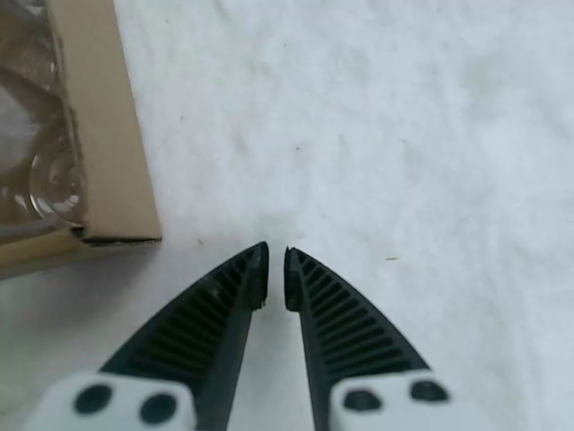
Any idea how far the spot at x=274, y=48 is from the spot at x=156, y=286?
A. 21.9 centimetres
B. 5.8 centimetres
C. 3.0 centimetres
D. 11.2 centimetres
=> D
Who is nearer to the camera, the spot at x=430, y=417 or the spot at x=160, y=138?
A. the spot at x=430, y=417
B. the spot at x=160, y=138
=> A
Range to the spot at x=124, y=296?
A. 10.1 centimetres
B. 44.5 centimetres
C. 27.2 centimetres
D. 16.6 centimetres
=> D
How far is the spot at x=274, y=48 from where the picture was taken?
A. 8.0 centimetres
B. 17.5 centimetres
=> B
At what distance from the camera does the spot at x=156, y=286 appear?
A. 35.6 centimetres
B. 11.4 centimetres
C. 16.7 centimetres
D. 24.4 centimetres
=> C
